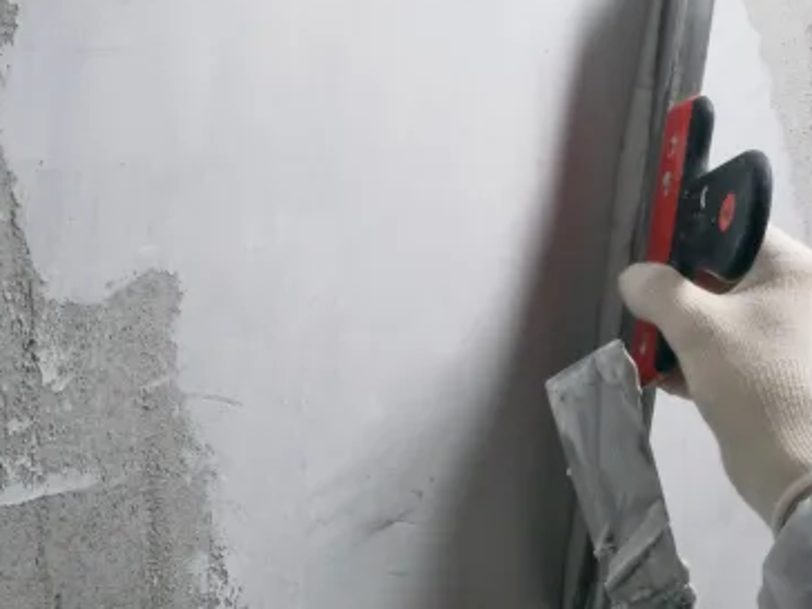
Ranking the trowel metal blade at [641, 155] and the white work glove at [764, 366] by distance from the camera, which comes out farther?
The trowel metal blade sits farther back.
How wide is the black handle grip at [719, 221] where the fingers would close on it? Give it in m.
Looks like 0.047 m.
